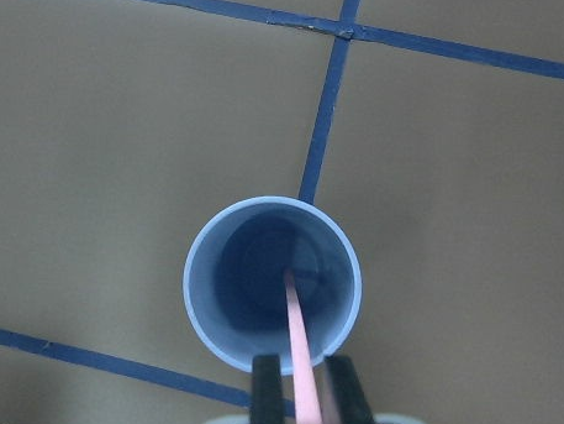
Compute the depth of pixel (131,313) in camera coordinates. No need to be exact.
36 centimeters
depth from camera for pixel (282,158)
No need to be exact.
36 centimeters
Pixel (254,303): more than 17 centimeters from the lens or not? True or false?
True
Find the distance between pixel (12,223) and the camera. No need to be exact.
37 centimeters
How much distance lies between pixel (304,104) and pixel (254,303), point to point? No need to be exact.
13 centimeters
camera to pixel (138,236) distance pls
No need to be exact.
36 centimeters
